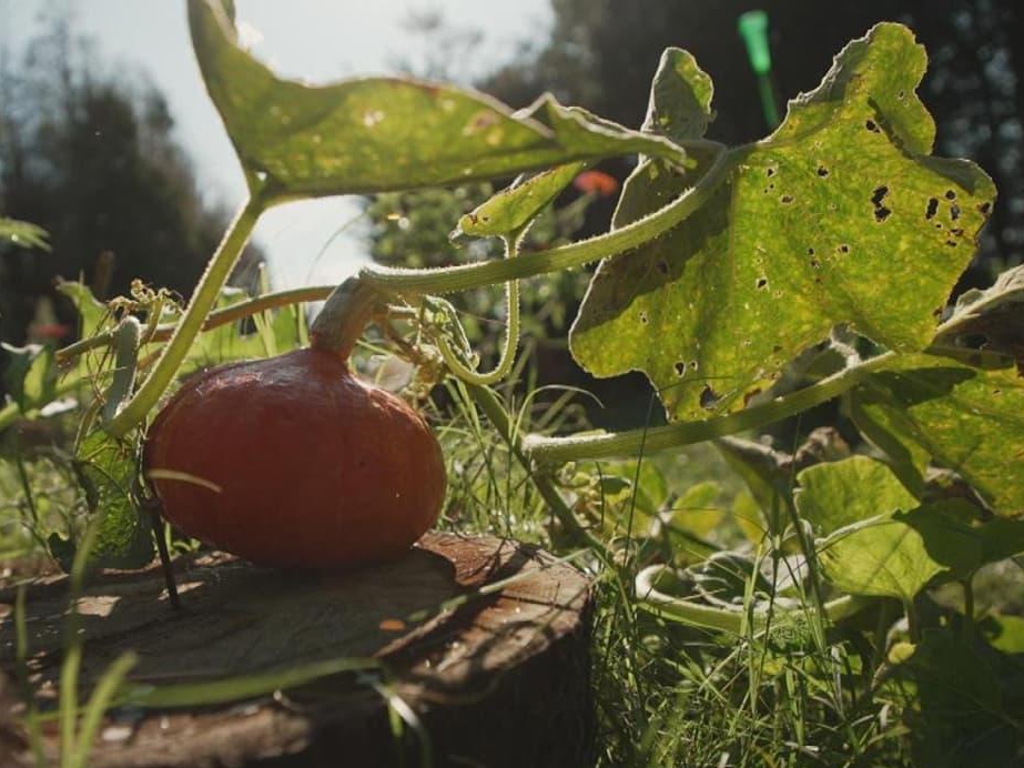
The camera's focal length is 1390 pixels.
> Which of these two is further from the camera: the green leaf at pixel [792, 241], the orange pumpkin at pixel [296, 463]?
the green leaf
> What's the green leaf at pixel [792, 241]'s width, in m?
0.218 m
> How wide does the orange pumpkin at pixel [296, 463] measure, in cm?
15.9 cm
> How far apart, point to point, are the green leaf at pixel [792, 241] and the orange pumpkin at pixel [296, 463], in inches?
13.8 in
